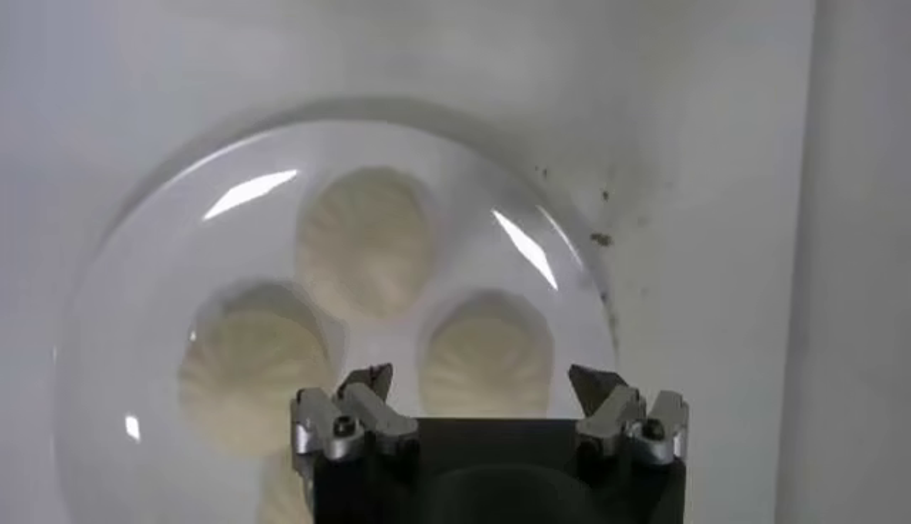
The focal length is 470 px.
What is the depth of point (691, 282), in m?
0.32
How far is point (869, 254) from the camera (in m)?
0.33
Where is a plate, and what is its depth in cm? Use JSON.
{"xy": [171, 257], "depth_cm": 25.8}
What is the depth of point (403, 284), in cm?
28.4
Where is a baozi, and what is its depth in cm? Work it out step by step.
Pixel: (362, 258)
Edges: (366, 168), (366, 318)
Apparent span = 318 − 168 = 150 px
True span ≈ 8.9 cm
Depth = focal length × true span / apparent span = 470 × 8.9 / 150 = 27.9 cm
